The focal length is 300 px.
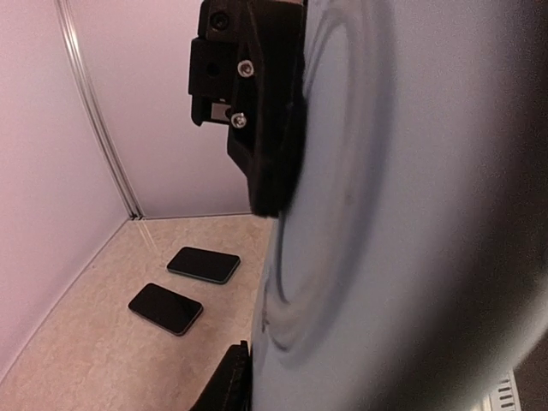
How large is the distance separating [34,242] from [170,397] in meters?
0.478

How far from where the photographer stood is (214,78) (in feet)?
0.384

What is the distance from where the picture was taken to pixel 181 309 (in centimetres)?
47.3

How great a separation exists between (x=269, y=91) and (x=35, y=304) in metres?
0.735

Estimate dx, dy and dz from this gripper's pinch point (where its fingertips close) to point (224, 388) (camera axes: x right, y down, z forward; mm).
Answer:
(-14, -5, -28)

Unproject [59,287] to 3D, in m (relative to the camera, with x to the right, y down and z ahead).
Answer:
(-0.518, 0.195, 0.582)

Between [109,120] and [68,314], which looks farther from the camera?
[109,120]

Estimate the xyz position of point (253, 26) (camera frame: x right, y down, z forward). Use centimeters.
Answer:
(-0.7, -5.3, 7.9)

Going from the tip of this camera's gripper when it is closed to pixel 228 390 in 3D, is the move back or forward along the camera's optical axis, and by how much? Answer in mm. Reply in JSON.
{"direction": "back", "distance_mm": 28}

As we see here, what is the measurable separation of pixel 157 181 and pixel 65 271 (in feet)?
1.168

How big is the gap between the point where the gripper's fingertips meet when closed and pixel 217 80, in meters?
0.109

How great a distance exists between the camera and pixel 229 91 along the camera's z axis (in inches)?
4.79

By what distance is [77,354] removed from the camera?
0.416m

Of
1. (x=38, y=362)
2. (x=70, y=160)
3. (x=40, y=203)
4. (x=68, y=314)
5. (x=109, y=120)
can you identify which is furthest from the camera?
(x=109, y=120)

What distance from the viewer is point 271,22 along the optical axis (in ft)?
0.257

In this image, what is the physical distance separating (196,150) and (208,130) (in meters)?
0.066

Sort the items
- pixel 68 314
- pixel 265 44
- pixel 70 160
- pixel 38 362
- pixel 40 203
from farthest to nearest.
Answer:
pixel 70 160 > pixel 40 203 > pixel 68 314 > pixel 38 362 > pixel 265 44

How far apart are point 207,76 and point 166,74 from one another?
0.624 meters

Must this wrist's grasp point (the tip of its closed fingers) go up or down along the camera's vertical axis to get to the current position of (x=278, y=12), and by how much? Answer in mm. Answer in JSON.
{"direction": "up", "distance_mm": 110}

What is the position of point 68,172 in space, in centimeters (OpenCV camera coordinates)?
(-52.2, -8.5, 64.2)

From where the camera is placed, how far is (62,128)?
62.1cm

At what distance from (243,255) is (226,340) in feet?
0.641

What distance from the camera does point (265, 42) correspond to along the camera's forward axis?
2.96 inches

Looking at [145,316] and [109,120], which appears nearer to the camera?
[145,316]

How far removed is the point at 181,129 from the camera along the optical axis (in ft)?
2.327

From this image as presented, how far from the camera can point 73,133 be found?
65.4cm

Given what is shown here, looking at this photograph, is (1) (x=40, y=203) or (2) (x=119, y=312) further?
(1) (x=40, y=203)
